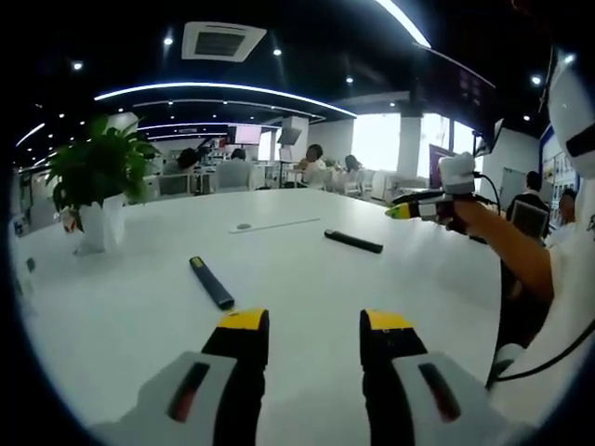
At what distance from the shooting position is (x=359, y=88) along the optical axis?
3635 mm

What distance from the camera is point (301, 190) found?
1.206 meters

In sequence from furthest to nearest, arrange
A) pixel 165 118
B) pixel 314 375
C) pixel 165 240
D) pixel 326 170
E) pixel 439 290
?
pixel 165 118 → pixel 326 170 → pixel 165 240 → pixel 439 290 → pixel 314 375

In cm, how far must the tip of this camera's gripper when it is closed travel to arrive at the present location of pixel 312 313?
12.8

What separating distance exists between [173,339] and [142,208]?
30.88 inches

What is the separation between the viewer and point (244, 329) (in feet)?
0.276

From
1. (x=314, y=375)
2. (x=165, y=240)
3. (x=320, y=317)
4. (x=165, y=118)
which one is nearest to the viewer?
(x=314, y=375)

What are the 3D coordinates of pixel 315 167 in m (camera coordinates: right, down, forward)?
(0.098, -1.029, 3.370)

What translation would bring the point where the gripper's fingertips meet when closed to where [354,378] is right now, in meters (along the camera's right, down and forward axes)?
(0.046, 0.098, 0.018)

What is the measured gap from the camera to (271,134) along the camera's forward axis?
6081mm

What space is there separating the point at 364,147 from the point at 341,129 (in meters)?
1.096

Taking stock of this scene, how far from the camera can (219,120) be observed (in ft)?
18.133

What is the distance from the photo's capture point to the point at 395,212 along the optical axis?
1.110ft

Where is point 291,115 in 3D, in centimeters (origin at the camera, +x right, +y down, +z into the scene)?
(-63.7, -374.8, 588.7)

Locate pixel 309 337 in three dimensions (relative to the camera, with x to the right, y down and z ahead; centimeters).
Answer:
(-0.1, 12.7, 19.5)

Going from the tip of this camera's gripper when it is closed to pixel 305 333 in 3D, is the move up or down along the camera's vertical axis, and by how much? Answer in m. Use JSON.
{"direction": "down", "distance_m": 0.074}

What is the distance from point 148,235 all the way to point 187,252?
0.616 feet

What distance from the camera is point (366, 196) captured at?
4.299 m

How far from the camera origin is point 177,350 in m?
0.140

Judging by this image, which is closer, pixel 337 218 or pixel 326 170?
pixel 337 218

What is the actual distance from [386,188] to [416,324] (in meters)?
4.762

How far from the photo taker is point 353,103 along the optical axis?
4.524m

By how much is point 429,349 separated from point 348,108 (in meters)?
6.066

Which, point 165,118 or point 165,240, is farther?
point 165,118

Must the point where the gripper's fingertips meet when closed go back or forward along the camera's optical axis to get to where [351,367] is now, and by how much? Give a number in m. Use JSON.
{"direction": "forward", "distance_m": 0.032}

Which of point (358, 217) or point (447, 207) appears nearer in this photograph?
point (447, 207)

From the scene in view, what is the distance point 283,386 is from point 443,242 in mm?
600
